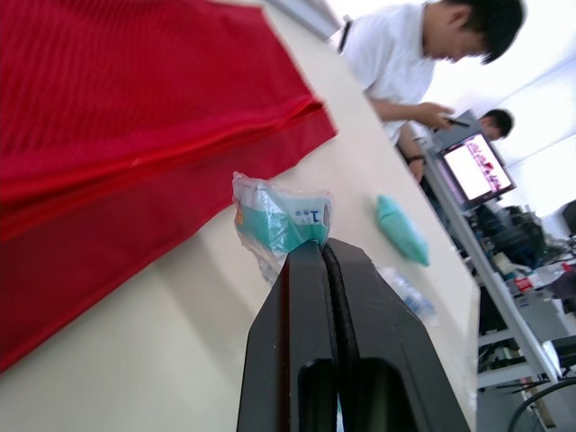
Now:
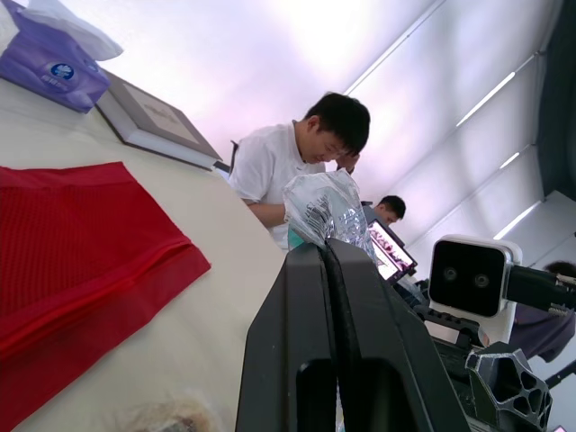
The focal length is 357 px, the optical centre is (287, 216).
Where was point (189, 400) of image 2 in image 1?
hidden
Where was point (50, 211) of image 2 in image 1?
[215, 36]
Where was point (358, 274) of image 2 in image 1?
on the gripper
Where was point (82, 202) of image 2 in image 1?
[236, 37]
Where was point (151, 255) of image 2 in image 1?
[295, 104]
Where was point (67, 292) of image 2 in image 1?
[239, 114]
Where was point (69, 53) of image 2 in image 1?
out of view
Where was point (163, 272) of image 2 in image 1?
[304, 123]
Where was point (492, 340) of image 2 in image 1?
out of view
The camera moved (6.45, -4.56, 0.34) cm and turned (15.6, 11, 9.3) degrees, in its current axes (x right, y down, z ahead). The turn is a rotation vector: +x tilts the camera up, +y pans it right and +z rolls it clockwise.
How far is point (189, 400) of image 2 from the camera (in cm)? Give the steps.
In image 1: hidden, so can't triangulate
Estimated depth ≈ 26.9 cm
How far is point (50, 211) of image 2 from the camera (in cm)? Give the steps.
In image 1: (215, 36)
Lens distortion: small
Without the rotation = (215, 36) rotated by (-15.6, -11, -9.3) degrees = (129, 157)
Parallax in x = 129 − 50 = 79 px
Pixels from centre = 129 − 287 = -158 px
Depth = (focal length × move right − pixels from centre × move ahead) ÷ parallax = (357 × 6.45 − (-158) × 0.34) ÷ 79 = (2302.65 − (-53.72)) ÷ 79 = 2356.37 ÷ 79 = 29.8 cm
